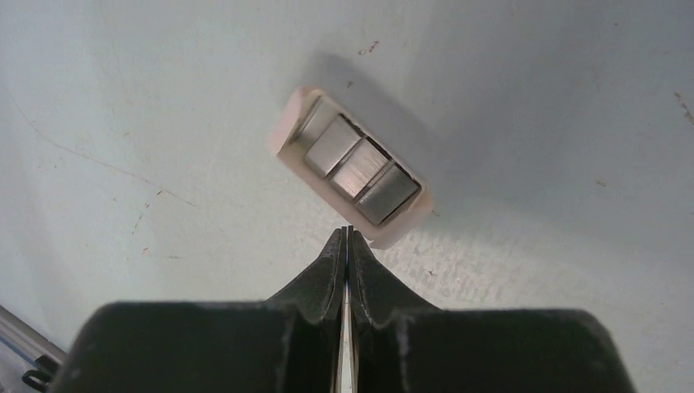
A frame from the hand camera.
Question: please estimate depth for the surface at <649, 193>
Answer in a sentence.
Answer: That's 4.2 inches.

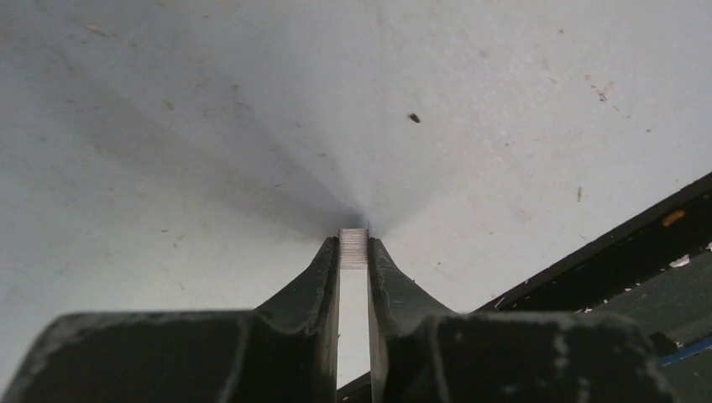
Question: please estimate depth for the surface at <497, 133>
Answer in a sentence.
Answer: That's 5.0 inches.

